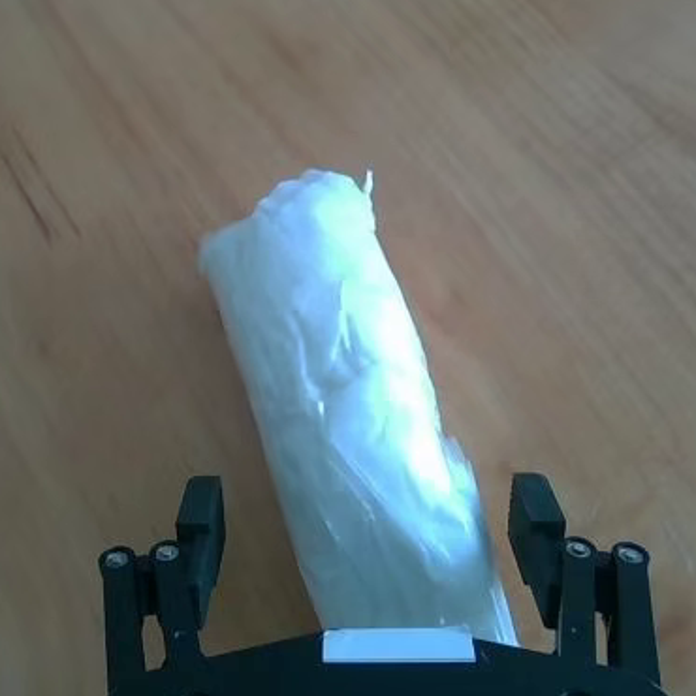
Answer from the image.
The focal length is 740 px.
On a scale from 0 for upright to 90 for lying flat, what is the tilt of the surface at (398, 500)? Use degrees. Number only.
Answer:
74
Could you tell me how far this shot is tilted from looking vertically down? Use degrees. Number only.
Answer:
21
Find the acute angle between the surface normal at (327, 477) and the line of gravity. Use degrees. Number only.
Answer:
27
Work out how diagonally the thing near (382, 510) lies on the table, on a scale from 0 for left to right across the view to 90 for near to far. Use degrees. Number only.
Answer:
73
